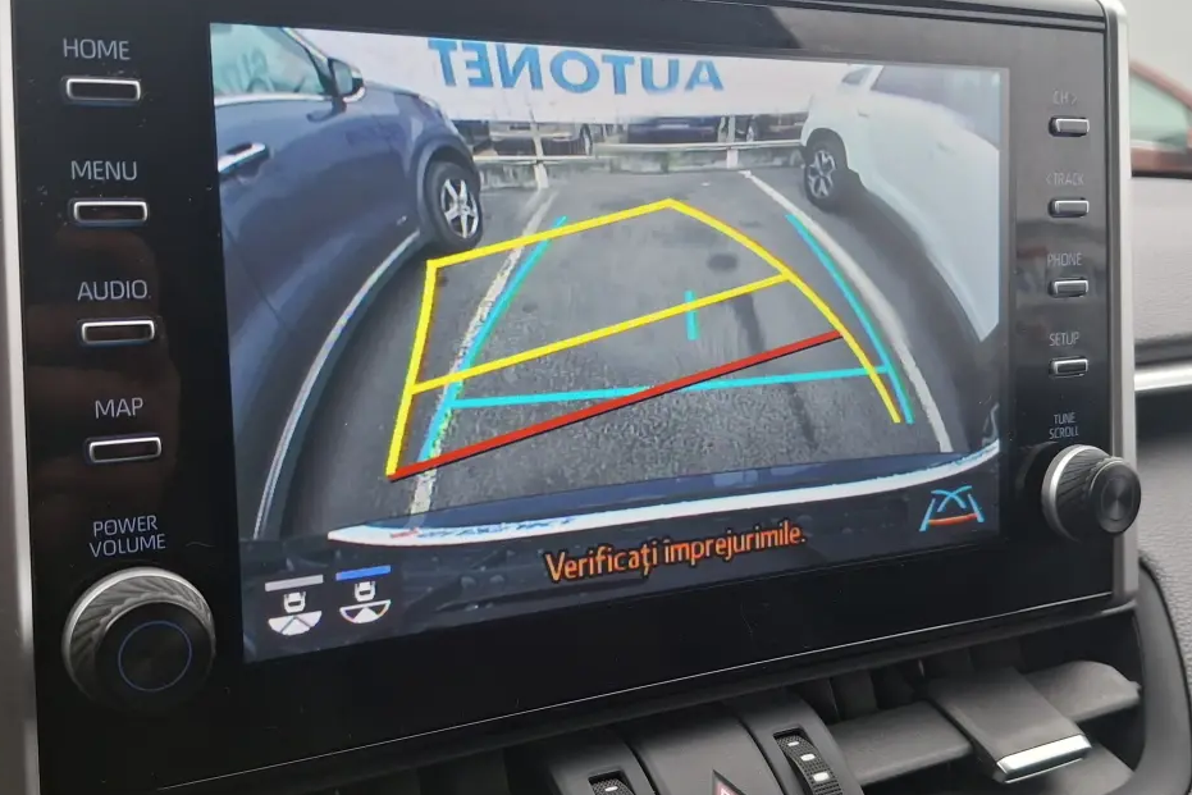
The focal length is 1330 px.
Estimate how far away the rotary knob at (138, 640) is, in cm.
20.3
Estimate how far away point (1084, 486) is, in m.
0.301
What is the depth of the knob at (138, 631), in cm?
20.3
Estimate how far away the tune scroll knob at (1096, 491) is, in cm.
30.8
